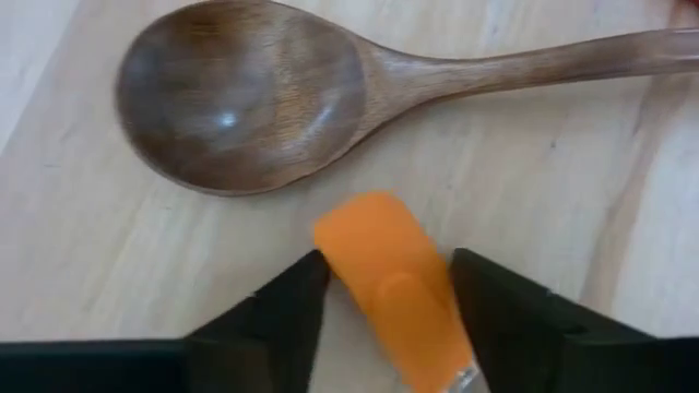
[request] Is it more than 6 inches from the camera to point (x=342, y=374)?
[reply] No.
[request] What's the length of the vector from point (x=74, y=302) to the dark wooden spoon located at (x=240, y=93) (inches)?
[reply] ~2.7 inches.
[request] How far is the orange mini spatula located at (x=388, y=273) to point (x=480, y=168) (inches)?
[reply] ~1.4 inches.
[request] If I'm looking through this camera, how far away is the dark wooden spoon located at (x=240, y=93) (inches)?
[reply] ~3.5 inches.
